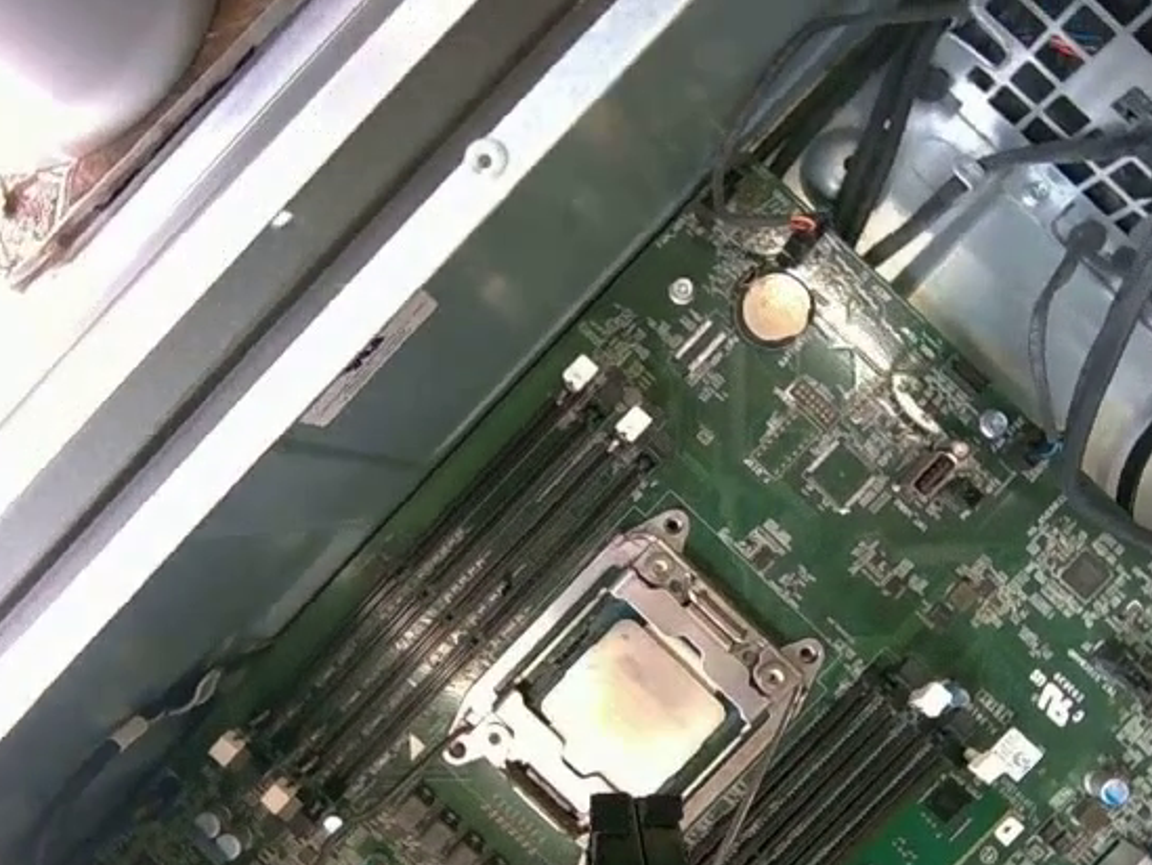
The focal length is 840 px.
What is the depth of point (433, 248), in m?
0.101
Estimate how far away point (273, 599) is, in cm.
22.4
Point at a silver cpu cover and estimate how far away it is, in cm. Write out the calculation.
Pixel: (638, 689)
Opposite edges: (533, 804), (727, 603)
Size in the image = √((727 − 533)² + (804 − 603)²) = 279 px
Actual size ≈ 8.2 cm
Distance from the camera = focal length × actual size / size in the image = 840 × 8.2 / 279 = 24.7 cm
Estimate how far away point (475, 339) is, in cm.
18.6
